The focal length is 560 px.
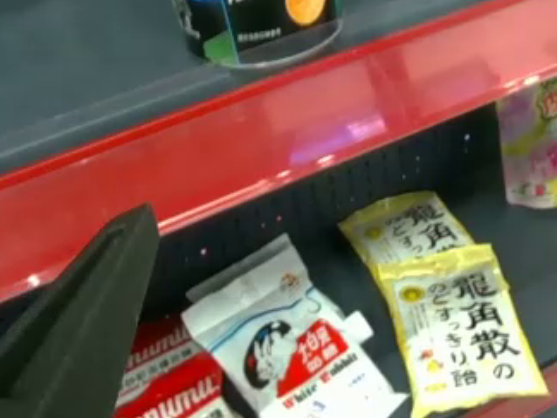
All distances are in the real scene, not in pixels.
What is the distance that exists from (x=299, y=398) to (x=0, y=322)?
0.323 meters

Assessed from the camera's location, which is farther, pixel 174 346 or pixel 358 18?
pixel 174 346

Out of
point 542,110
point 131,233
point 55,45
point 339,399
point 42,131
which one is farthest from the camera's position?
point 542,110

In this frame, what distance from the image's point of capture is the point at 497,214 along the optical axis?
692 millimetres

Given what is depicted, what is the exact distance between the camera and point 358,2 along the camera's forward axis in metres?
0.245

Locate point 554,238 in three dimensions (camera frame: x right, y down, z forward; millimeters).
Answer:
(332, 35, 654)

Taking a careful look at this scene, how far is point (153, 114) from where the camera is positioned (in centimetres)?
21.5

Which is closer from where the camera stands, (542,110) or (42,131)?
(42,131)

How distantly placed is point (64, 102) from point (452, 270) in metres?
0.487

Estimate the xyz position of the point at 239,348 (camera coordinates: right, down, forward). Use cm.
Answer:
(-3.7, 14.0, 56.8)

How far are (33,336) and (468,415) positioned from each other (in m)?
0.519

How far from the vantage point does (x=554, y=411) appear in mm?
862

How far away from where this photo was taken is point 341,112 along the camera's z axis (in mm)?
226

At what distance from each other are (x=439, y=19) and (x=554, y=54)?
6.0 centimetres

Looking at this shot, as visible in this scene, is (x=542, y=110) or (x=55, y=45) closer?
(x=55, y=45)

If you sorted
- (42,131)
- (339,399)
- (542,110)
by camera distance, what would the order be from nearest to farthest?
(42,131)
(339,399)
(542,110)

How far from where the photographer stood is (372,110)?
0.753 feet

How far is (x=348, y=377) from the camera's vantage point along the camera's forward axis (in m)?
0.542

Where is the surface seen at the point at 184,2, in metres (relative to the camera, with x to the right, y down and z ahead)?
(-0.033, -0.075, 0.219)

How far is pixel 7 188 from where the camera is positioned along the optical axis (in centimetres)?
20.2

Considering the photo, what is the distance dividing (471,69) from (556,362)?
1.385ft

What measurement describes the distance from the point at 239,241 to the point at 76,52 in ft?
1.411

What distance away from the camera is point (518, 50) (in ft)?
0.790
